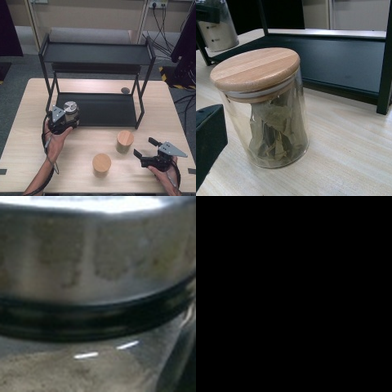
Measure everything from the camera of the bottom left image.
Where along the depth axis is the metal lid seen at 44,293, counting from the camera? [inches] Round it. Depth: 2 inches.
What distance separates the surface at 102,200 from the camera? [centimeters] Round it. 4 centimeters from the camera.
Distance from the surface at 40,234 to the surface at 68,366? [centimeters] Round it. About 2 centimeters.
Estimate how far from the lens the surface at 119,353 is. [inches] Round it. Somewhere near 2 inches.
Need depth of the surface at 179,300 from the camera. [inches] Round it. Roughly 2 inches.
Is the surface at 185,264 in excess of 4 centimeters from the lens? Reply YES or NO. YES
